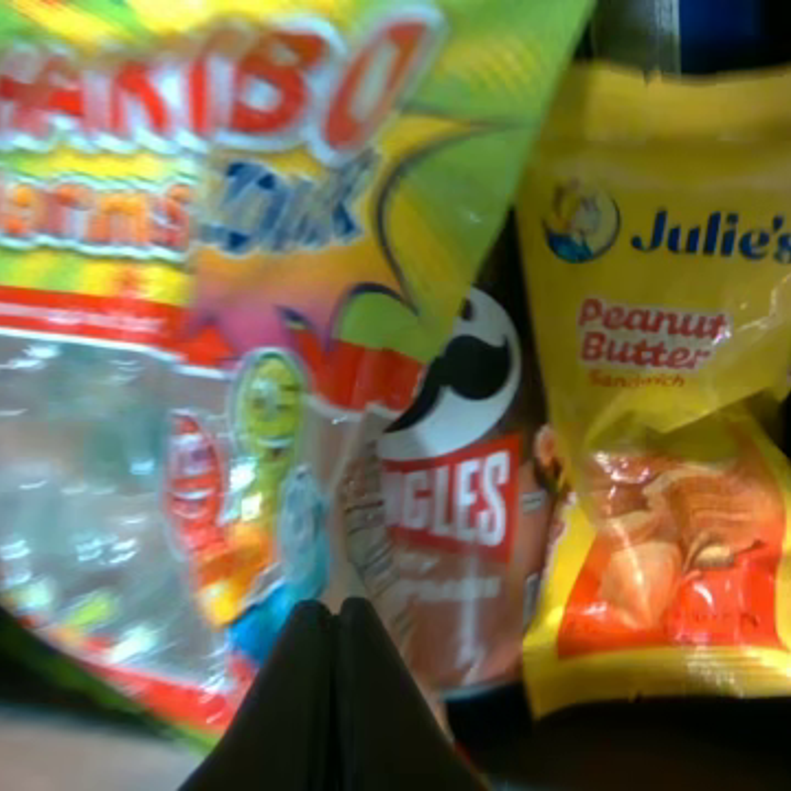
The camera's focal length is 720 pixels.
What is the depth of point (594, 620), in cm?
13.6
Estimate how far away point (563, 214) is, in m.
0.121
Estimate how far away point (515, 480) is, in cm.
13.3
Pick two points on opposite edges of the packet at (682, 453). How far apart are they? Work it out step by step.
True size ≈ 11.6 cm
Endpoints: (630, 696), (766, 72)
Apparent size = √((766 - 630)² + (696 - 72)²) = 639 px
